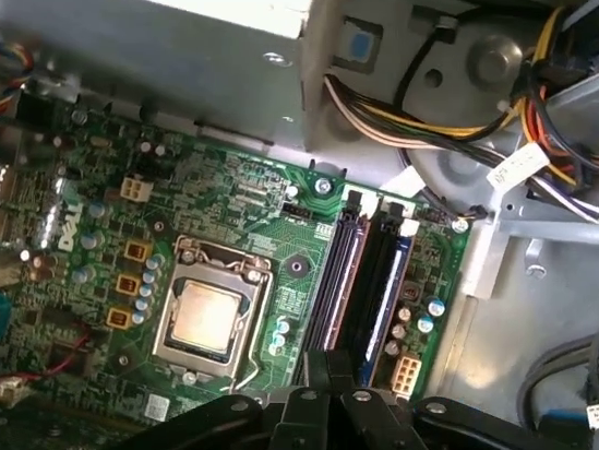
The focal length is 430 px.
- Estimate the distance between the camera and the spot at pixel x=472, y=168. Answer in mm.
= 230
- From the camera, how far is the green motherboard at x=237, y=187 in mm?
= 223
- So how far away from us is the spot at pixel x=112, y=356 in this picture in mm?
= 227
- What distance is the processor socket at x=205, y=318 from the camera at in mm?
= 219
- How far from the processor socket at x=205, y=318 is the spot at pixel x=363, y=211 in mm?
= 96
